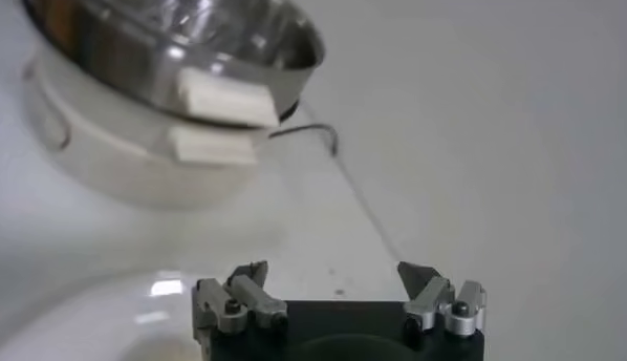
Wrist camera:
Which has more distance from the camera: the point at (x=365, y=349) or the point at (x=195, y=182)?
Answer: point at (x=195, y=182)
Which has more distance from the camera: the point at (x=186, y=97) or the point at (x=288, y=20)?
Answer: point at (x=288, y=20)
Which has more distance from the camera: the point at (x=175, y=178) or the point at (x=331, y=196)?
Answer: point at (x=331, y=196)
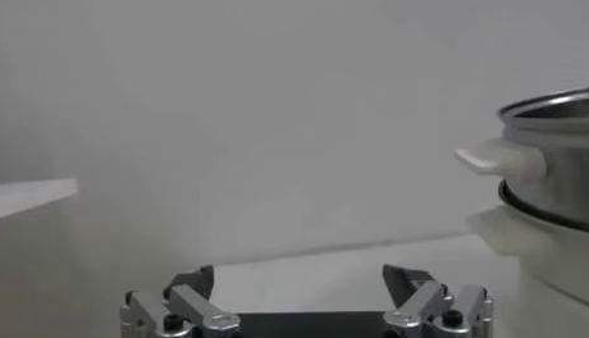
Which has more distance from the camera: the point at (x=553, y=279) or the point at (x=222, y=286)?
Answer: point at (x=222, y=286)
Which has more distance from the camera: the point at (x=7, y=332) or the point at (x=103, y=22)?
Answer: point at (x=7, y=332)
